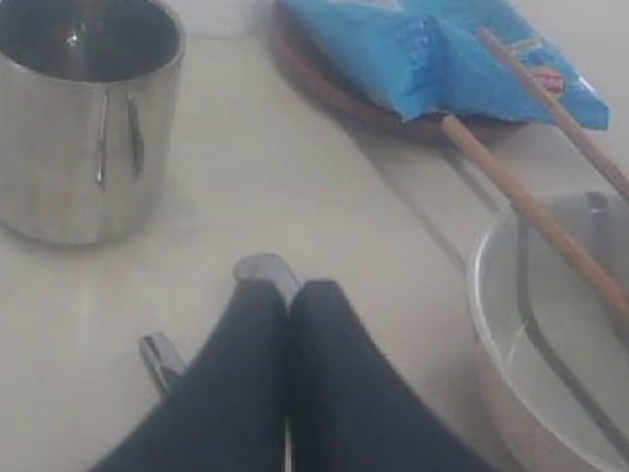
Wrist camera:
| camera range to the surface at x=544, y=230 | 0.349 m |
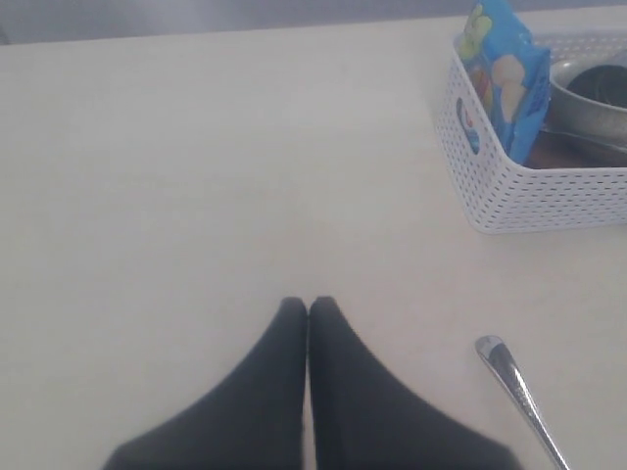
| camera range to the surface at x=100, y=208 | 0.429 m |
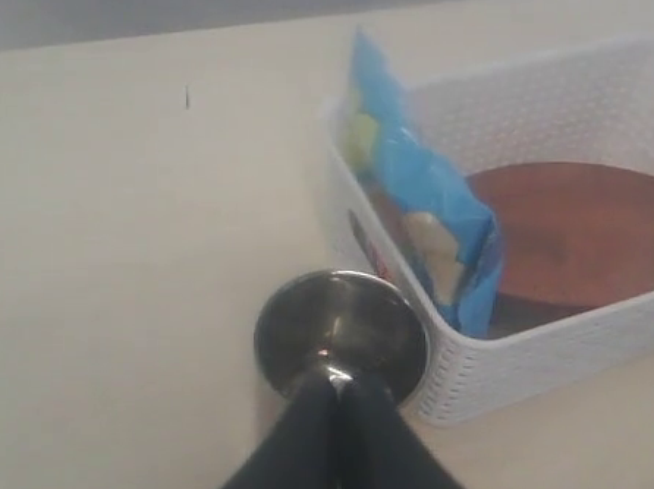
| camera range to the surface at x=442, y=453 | 0.339 m |
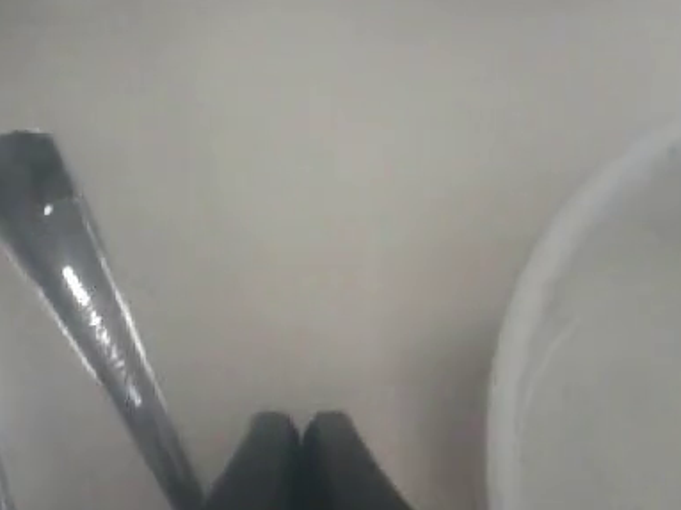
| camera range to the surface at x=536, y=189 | 0.204 m |
